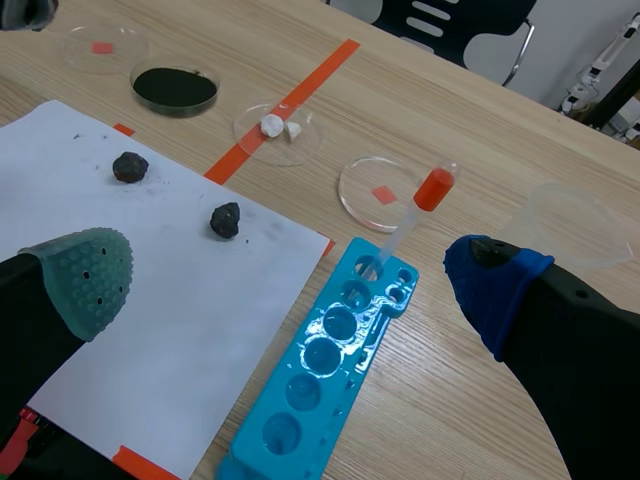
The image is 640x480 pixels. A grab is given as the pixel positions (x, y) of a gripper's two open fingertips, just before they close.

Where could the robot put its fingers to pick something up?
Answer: [[260, 148], [279, 113]]

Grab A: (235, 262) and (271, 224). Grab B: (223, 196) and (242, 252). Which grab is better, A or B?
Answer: B

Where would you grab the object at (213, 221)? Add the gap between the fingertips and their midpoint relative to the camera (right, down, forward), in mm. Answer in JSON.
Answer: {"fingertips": [[197, 224], [252, 223]], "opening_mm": 45, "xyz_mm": [-84, -11, 326]}

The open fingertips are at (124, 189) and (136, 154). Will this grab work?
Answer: Yes

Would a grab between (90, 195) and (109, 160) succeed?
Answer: No

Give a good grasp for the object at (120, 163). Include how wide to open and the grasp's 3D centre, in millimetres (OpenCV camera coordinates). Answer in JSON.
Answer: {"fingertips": [[94, 168], [165, 175]], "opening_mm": 58, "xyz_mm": [-170, -57, 336]}

